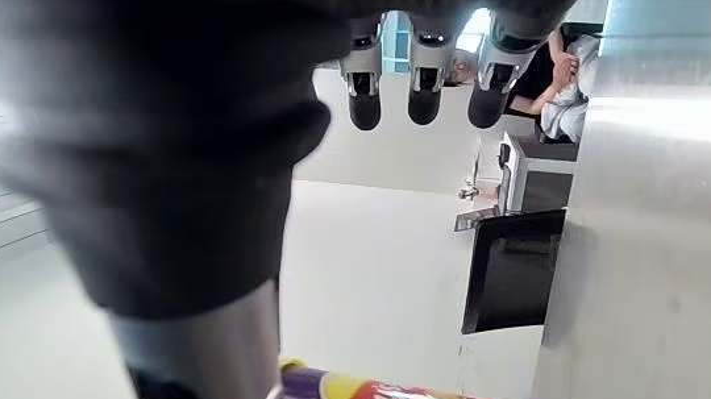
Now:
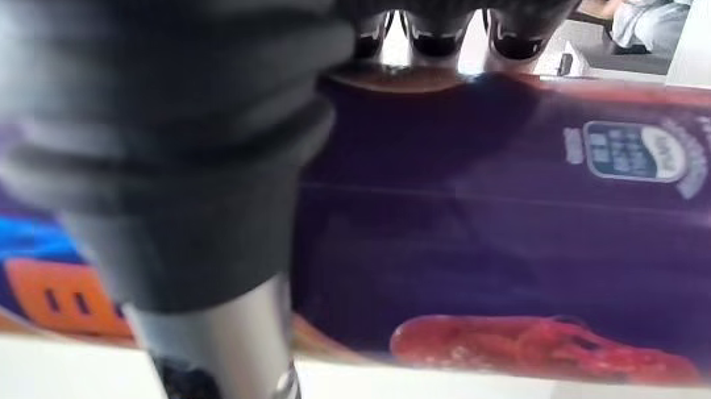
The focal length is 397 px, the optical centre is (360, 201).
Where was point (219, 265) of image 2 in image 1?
on the gripper
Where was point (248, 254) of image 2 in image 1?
on the gripper
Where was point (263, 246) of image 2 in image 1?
on the gripper
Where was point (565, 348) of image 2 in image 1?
out of view
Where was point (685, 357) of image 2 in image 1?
out of view
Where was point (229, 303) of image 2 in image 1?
on the gripper
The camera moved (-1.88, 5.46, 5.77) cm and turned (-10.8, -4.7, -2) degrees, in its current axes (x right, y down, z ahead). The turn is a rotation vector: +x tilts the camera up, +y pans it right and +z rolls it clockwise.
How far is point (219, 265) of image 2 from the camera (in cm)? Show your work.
Match in image 1: it moves with the camera, so can't triangulate
Estimated depth ≈ 5.8 cm
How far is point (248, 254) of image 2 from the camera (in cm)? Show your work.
Match in image 1: it moves with the camera, so can't triangulate
Estimated depth ≈ 5.9 cm
